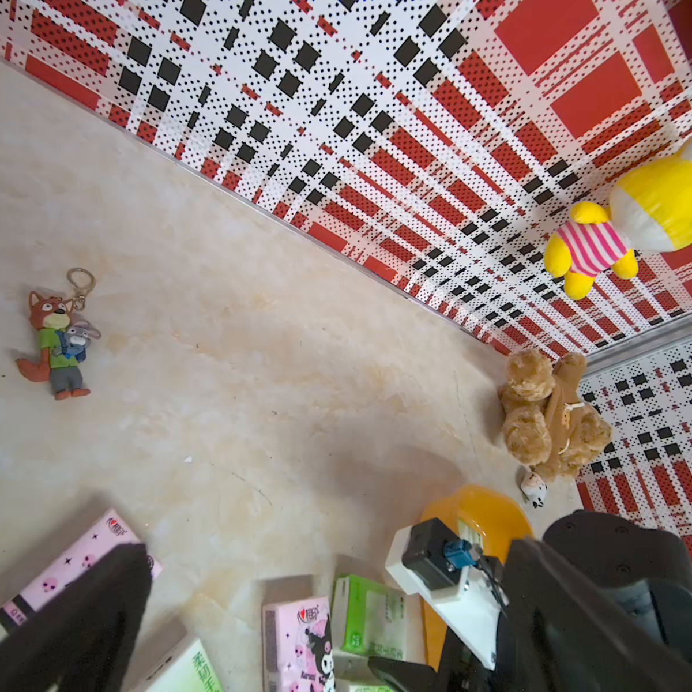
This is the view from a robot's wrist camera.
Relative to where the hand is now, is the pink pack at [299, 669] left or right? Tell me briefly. Left.
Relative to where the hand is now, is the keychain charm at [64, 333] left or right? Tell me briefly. Left.
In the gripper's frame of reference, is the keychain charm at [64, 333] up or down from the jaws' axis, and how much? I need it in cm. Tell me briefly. Move the gripper 3.9 cm down.
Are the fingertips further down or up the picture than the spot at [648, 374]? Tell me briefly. In the picture, the fingertips appear further down.
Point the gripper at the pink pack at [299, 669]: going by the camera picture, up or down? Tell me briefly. Shift down.
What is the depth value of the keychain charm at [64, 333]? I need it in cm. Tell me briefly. Depth: 29.3 cm.
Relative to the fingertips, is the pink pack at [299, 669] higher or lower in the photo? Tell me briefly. The pink pack at [299, 669] is lower in the photo.
